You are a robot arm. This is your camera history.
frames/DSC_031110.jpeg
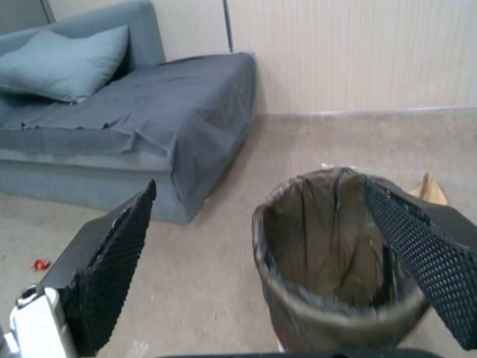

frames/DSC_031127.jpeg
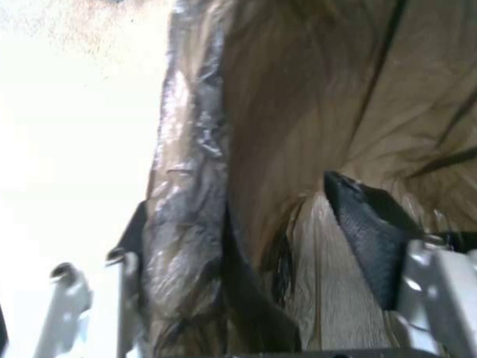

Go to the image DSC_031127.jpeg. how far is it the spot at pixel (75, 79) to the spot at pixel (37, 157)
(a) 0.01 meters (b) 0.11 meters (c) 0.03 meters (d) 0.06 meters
b

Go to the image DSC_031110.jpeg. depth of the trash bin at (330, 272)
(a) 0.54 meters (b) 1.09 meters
a

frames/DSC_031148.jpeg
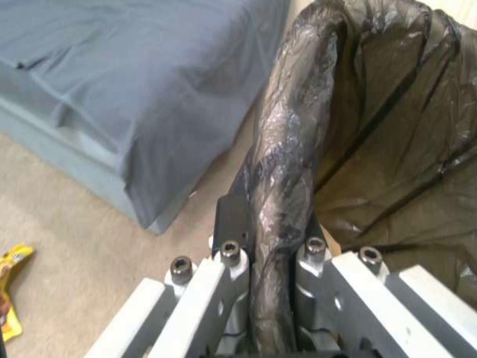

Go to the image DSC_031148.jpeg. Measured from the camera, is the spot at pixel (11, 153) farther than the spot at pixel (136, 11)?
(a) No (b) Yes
b

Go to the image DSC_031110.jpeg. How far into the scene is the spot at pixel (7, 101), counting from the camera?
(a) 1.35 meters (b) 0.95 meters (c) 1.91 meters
a

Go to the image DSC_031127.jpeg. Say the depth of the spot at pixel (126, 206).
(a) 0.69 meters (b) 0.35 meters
b

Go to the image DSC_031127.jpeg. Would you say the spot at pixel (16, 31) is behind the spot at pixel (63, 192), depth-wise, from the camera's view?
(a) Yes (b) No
a

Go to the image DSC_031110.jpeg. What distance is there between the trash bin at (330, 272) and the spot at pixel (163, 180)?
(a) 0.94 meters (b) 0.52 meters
b

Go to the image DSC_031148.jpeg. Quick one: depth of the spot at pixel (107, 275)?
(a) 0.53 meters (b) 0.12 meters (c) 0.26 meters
a

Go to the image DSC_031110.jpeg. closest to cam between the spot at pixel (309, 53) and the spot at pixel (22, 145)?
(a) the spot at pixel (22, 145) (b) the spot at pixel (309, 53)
a

